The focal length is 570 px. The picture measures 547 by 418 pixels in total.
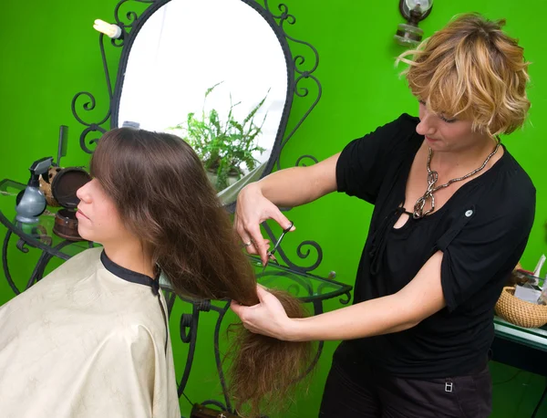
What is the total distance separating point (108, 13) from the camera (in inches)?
90.7

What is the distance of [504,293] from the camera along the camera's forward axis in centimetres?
179

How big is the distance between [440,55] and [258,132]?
3.33ft

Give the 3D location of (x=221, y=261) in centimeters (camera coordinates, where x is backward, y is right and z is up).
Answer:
(-126, -12, -12)

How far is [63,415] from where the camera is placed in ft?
3.73

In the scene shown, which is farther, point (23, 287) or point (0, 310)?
point (23, 287)

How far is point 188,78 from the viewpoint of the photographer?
210cm

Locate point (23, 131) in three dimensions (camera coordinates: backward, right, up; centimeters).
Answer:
(-246, -109, 33)

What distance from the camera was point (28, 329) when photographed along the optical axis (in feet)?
3.98

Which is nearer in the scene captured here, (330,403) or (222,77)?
(330,403)

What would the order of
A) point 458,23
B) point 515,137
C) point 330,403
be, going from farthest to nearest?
point 515,137 > point 330,403 > point 458,23

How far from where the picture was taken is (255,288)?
1309 millimetres

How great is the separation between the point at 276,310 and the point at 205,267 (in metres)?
0.19

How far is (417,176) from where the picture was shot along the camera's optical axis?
4.47ft

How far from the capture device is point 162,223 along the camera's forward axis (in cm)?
117

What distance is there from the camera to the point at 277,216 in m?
1.33

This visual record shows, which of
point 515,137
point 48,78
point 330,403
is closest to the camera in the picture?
point 330,403

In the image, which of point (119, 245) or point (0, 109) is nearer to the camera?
point (119, 245)

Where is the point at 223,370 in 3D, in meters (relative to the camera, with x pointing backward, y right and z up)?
(-2.29, -0.20, -0.65)

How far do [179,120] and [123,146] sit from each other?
3.28ft

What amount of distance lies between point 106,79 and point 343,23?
96 centimetres

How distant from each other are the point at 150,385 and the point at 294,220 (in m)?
1.14

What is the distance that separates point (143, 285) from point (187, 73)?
108cm
